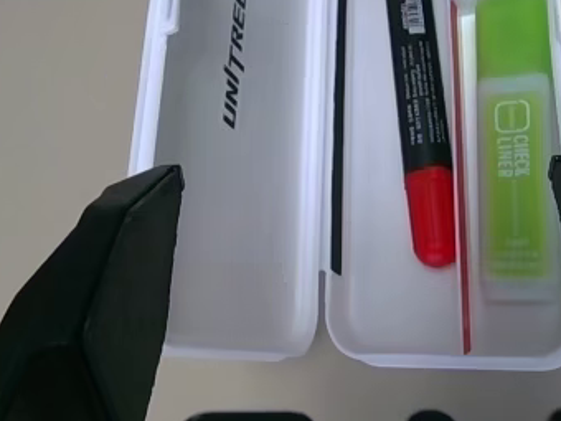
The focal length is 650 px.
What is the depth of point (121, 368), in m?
0.092
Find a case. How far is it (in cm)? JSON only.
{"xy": [264, 81], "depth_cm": 23.7}
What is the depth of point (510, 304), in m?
0.214
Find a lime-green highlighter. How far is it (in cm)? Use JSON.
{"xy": [513, 70], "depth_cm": 23.5}
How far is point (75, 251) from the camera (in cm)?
9.3
